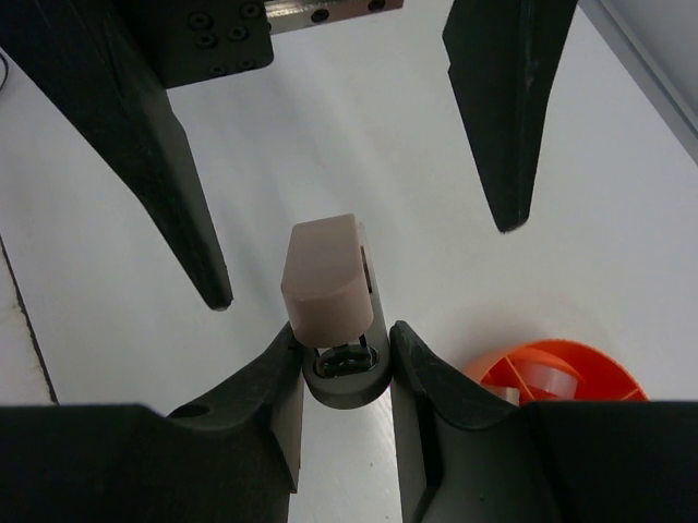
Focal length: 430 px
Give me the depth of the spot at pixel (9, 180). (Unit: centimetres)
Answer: 44.4
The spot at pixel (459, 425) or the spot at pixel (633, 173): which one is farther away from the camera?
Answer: spot at pixel (633, 173)
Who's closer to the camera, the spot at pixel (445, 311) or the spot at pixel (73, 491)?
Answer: spot at pixel (73, 491)
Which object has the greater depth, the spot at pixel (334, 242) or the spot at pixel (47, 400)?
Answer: spot at pixel (47, 400)
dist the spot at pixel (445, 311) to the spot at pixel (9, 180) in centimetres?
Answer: 47.1
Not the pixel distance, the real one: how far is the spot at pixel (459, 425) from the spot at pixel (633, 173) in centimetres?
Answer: 52.8
